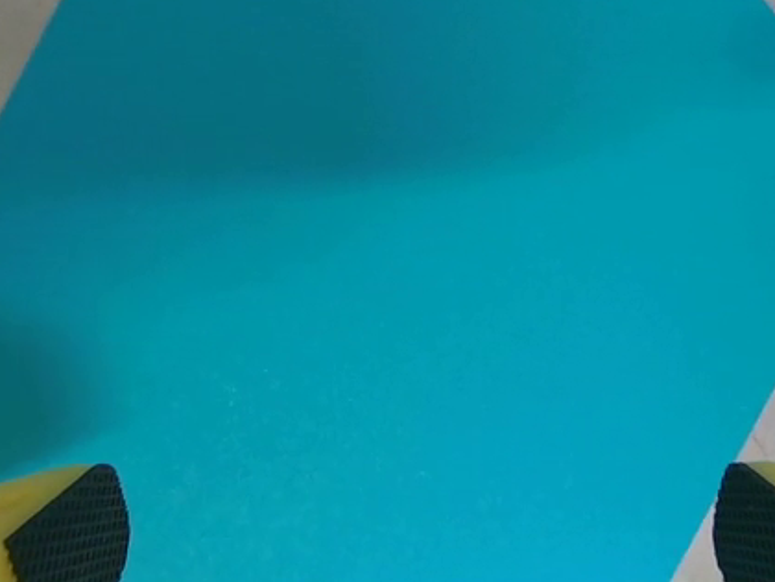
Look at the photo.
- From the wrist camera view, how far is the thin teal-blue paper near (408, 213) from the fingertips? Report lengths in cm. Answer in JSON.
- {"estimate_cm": 4.6}
